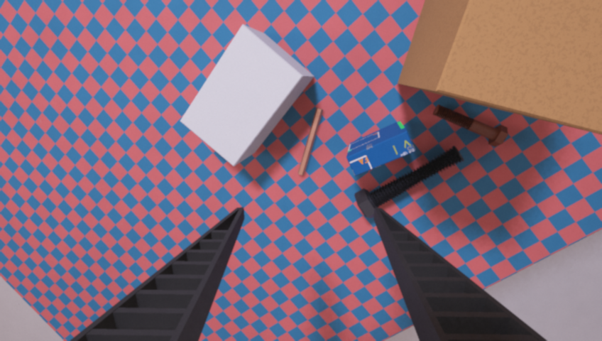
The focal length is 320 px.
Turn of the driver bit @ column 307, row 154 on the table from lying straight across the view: 74 degrees
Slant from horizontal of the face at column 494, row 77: 0 degrees
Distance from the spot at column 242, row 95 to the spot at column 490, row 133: 20.2 centimeters
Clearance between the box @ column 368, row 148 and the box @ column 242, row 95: 6.4 centimeters
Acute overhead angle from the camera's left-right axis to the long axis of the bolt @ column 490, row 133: 22 degrees
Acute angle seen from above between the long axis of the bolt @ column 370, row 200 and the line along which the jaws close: 35 degrees
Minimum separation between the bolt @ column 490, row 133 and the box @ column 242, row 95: 10.7 centimeters
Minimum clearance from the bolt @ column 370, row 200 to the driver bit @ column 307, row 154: 5.2 centimeters
